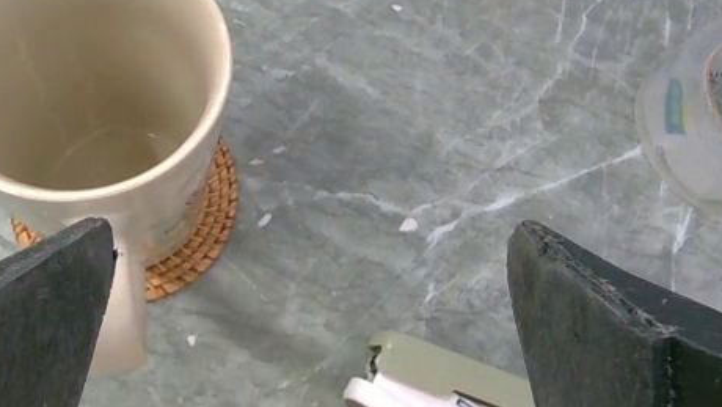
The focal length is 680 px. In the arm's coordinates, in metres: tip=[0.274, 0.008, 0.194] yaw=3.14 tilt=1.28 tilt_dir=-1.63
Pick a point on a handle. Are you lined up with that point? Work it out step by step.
Handle: pixel (121, 340)
Where the gripper would land, going straight down: (253, 347)
Offset right in the image ~ -0.045 m
Offset up in the image ~ -0.014 m
Image right, in the arm's axes = (cos(yaw), sin(yaw)) = (cos(3.14), sin(3.14)) = (-1.000, 0.002)
Image up, in the arm's axes = (-sin(yaw), cos(yaw)) = (-0.002, -1.000)
Move = offset right * image right + offset up * image up = -0.045 * (-1.000, 0.002) + (-0.014) * (-0.002, -1.000) = (0.045, 0.014) m
Goal = tip + move = (0.274, 0.008) + (0.045, 0.014) = (0.319, 0.022) m
Length of the move = sqrt(0.045**2 + 0.014**2) = 0.047 m
Lined up (within 0.02 m)? 0.047 >= 0.02, so no
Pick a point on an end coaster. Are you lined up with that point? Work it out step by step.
End coaster: pixel (173, 272)
Where the gripper would land, going straight down: (253, 347)
Offset right in the image ~ -0.039 m
Offset up in the image ~ 0.032 m
Image right, in the arm's axes = (cos(yaw), sin(yaw)) = (cos(3.14), sin(3.14)) = (-1.000, 0.002)
Image up, in the arm's axes = (-sin(yaw), cos(yaw)) = (-0.002, -1.000)
Move = offset right * image right + offset up * image up = -0.039 * (-1.000, 0.002) + 0.032 * (-0.002, -1.000) = (0.039, -0.032) m
Goal = tip + move = (0.274, 0.008) + (0.039, -0.032) = (0.313, -0.024) m
Length of the move = sqrt(0.039**2 + (-0.032)**2) = 0.050 m
Lined up (within 0.02 m)? 0.050 >= 0.02, so no
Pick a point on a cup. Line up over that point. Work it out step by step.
Cup: pixel (71, 38)
Where the gripper would land, going straight down: (253, 347)
Offset right in the image ~ -0.079 m
Offset up in the image ~ 0.098 m
Image right, in the arm's axes = (cos(yaw), sin(yaw)) = (cos(3.14), sin(3.14)) = (-1.000, 0.002)
Image up, in the arm's axes = (-sin(yaw), cos(yaw)) = (-0.002, -1.000)
Move = offset right * image right + offset up * image up = -0.079 * (-1.000, 0.002) + 0.098 * (-0.002, -1.000) = (0.079, -0.098) m
Goal = tip + move = (0.274, 0.008) + (0.079, -0.098) = (0.353, -0.090) m
Length of the move = sqrt(0.079**2 + (-0.098)**2) = 0.126 m
Lined up to begin with (within 0.02 m)? 0.126 >= 0.02, so no
